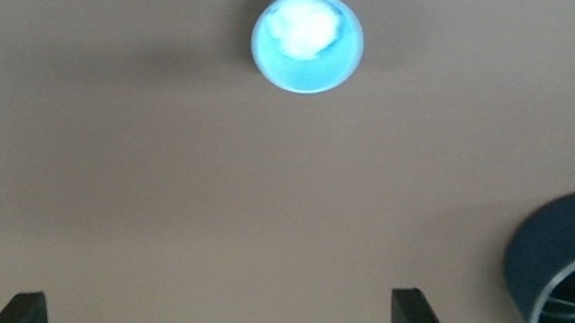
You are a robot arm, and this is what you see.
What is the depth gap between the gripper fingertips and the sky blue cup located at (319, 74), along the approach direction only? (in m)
0.315

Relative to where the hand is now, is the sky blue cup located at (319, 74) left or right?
right

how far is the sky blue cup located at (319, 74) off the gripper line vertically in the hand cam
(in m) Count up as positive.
0.032

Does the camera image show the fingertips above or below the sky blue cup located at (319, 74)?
below

